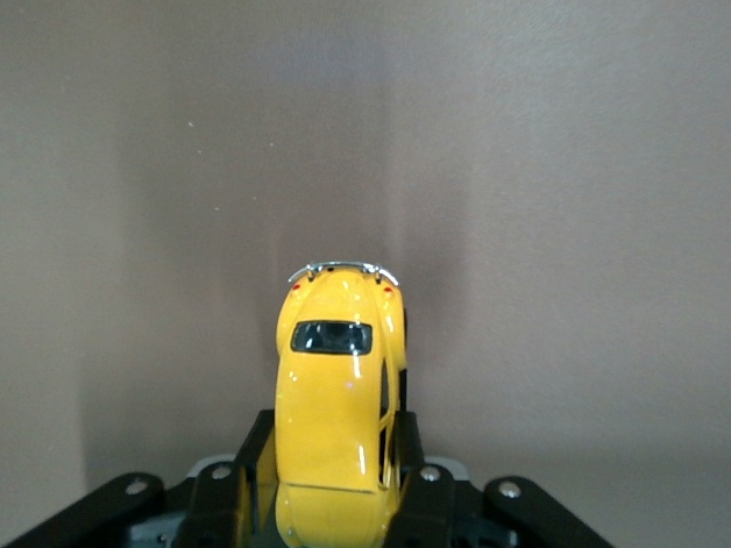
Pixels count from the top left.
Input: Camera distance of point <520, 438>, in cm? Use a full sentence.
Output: Along the camera's viewing axis, point <520, 438> is 18.1 centimeters out.
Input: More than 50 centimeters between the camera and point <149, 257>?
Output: No.
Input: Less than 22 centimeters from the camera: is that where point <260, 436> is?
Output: Yes.
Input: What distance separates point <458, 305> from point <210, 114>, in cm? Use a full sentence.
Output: The 3D distance between point <458, 305> and point <210, 114> comes to 12.9 centimeters.
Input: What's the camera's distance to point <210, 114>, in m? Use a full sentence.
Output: Point <210, 114> appears at a camera distance of 0.187 meters.
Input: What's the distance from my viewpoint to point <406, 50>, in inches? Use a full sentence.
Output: The distance from the camera to point <406, 50> is 6.9 inches.
